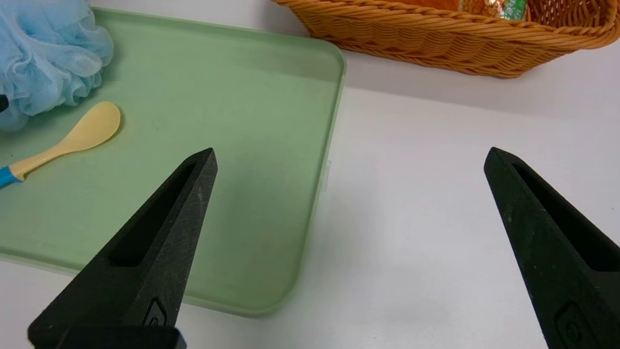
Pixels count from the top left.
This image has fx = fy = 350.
### What distance separates point (406, 92) from the camera?
0.350 m

### If I'm looking through this camera, how far away is point (326, 292)?
0.276 m

### Depth to point (517, 346), please.
0.254 m

### Estimate the camera's range to point (393, 195).
0.306 m

### From this vantage point, how far off is point (402, 196)?
0.305 m

### Compute the depth of point (48, 258) in camera coordinates.
0.294 m

